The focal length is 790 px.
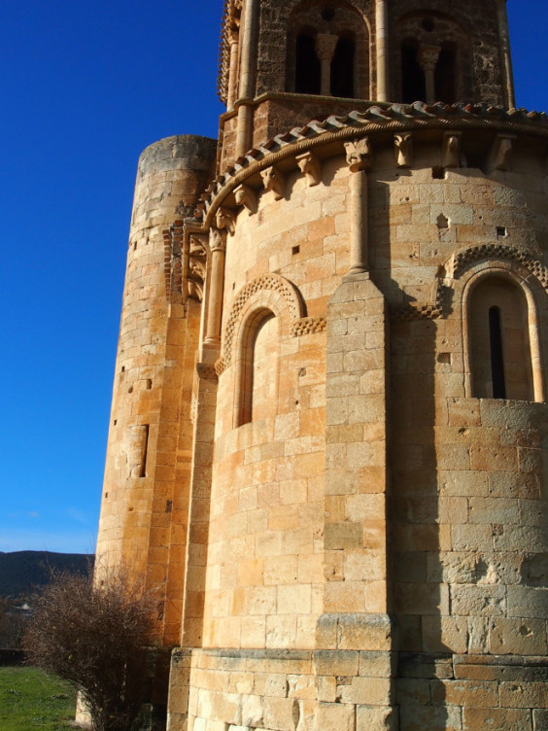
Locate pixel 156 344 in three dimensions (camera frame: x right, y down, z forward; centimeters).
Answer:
(-266, -47, 1794)

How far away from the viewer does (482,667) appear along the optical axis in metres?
8.65

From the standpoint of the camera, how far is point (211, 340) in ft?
42.9

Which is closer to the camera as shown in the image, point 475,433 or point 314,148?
point 475,433

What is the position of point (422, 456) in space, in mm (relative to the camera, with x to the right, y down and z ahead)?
(1826, 1121, 9725)

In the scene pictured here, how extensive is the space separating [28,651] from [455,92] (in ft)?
45.8

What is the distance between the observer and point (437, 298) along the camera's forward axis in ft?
34.2

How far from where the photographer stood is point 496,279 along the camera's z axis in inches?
423

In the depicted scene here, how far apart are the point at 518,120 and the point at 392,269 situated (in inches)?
112

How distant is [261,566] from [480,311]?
4.49 metres

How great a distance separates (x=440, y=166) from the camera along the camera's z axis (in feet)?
36.9

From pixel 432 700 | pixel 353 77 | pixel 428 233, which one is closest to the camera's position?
pixel 432 700

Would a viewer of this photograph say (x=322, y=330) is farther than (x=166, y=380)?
No

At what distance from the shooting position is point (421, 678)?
8.69 m

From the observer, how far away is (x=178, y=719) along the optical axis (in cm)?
1141

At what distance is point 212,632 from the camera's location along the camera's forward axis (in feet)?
37.0

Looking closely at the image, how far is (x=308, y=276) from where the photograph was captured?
11.4 m

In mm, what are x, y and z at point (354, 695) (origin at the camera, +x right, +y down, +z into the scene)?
(878, 3617, 8618)

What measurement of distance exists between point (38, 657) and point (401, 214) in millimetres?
9609

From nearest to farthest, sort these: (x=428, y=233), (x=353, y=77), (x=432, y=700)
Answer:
(x=432, y=700), (x=428, y=233), (x=353, y=77)

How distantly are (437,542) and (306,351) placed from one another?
10.5 ft

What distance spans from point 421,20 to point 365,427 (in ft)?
36.5
